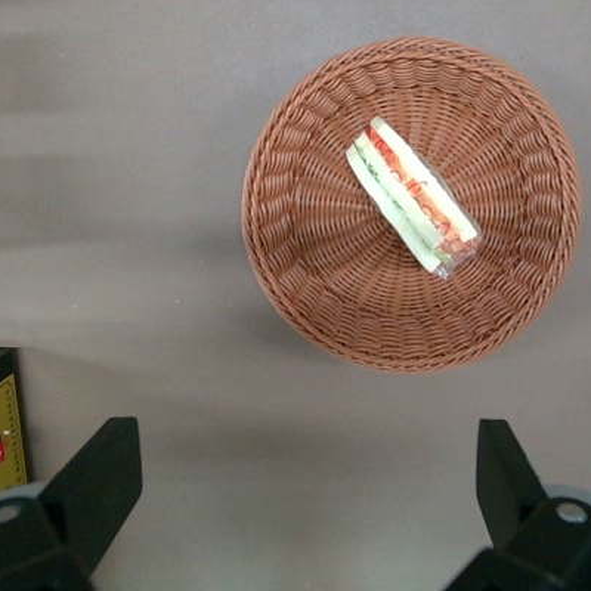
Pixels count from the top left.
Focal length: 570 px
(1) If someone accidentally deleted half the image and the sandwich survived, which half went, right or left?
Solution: left
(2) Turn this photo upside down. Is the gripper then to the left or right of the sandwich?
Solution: right
